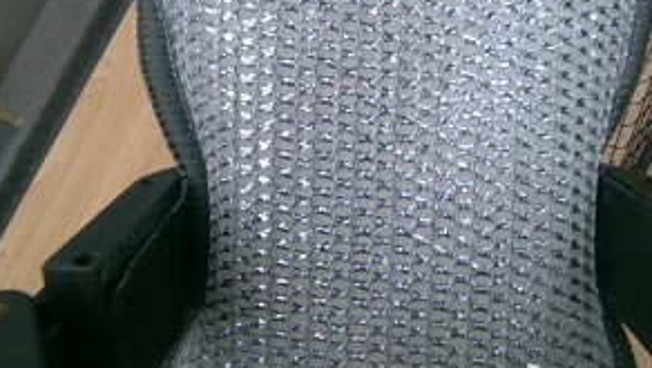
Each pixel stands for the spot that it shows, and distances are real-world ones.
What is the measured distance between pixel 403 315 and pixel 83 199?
37.2 cm

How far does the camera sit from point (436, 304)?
82 mm

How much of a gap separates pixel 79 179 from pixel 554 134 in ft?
1.301

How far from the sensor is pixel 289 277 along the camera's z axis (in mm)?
82

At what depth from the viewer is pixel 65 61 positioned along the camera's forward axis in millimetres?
1271

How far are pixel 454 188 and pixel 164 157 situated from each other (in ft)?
1.059

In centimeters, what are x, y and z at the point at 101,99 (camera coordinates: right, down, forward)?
(-18.6, -7.1, 40.2)

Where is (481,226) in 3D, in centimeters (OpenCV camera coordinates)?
(2.6, 0.7, 8.1)

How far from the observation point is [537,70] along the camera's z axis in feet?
0.256

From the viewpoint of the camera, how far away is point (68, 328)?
6.3 centimetres

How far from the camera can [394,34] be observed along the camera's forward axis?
0.255 ft

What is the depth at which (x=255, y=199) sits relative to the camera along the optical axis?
8.1 centimetres

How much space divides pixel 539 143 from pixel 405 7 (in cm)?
3.2

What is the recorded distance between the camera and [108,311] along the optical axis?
2.44 inches

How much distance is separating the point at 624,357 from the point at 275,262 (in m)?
0.064

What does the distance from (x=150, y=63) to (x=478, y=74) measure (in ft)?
0.179

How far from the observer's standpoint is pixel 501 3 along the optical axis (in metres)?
0.077

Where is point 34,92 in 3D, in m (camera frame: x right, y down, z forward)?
(-0.778, -0.245, 1.292)
